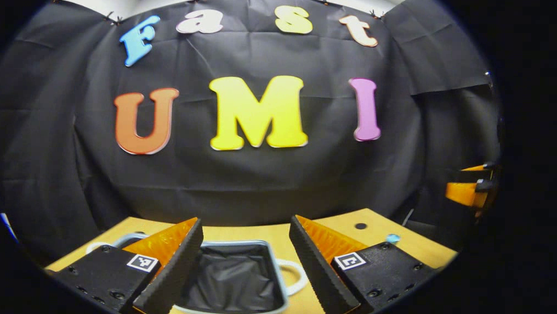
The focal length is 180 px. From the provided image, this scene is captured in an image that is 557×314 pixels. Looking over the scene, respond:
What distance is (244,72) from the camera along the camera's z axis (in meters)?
0.574

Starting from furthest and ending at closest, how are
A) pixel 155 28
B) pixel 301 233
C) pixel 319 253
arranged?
pixel 155 28 → pixel 301 233 → pixel 319 253

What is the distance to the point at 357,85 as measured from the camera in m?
0.655

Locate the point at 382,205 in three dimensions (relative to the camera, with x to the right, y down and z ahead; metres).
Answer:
(0.512, 0.267, 0.710)

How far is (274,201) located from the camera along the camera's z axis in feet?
2.068

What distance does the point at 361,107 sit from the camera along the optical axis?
0.661 metres

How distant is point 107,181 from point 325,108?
992 millimetres

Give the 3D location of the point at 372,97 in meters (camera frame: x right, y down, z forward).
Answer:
(0.437, -0.286, 0.672)

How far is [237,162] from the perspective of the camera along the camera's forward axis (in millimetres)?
589

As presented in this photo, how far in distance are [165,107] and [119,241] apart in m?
0.559

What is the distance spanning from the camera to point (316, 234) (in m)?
0.112

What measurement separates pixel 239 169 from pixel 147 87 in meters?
0.539

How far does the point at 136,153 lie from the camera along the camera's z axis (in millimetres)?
515

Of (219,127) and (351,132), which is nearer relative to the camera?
(219,127)

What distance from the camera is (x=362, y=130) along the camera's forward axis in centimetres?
66.6

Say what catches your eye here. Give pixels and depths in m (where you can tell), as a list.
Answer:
- suitcase (234, 280)
- light wooden table (382, 230): 0.503 m
- white loop handle (297, 274): 0.344 m

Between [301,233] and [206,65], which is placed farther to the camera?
[206,65]

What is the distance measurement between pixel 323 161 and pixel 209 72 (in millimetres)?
572
